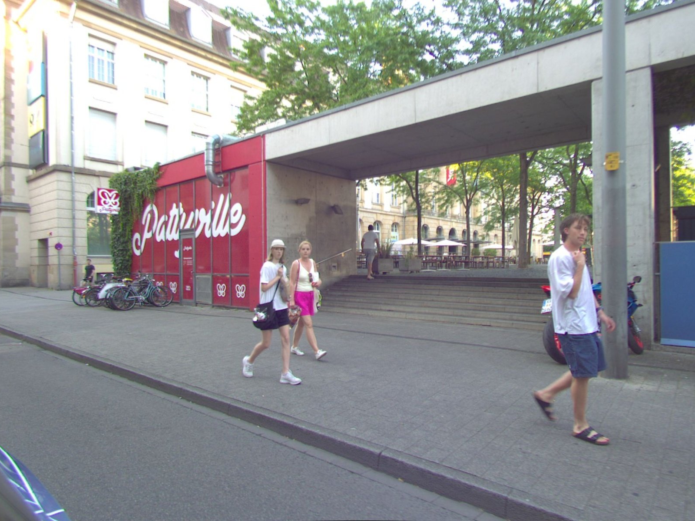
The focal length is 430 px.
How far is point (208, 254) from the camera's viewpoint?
47.4 feet

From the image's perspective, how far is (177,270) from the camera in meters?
15.7

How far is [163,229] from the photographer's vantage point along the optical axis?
16363 mm

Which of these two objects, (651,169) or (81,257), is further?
(81,257)

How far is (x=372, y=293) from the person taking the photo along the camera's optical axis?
12529 millimetres

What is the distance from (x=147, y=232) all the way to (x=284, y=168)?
25.2ft

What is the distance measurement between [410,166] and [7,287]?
95.3 ft

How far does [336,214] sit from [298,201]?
154cm

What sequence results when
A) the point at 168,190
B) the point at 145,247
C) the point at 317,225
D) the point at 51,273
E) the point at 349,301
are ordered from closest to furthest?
the point at 349,301, the point at 317,225, the point at 168,190, the point at 145,247, the point at 51,273

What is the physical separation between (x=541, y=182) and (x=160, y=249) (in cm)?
2852

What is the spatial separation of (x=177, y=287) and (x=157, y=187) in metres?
3.87

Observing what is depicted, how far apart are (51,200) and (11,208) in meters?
4.45

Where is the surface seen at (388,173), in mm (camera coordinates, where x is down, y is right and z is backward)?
(-2762, 1360, -14157)

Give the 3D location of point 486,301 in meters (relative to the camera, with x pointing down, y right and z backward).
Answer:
(0.94, 3.27, -10.07)

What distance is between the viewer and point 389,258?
16959 millimetres

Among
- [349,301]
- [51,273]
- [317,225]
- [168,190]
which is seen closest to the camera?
[349,301]

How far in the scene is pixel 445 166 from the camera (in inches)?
506

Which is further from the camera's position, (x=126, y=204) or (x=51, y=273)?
(x=51, y=273)

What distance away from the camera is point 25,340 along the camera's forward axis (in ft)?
31.0

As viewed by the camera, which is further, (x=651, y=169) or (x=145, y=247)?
(x=145, y=247)

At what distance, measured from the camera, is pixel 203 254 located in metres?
14.6

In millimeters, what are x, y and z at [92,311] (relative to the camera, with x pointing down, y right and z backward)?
(1675, -8709, -15168)

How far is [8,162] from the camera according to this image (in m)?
29.4
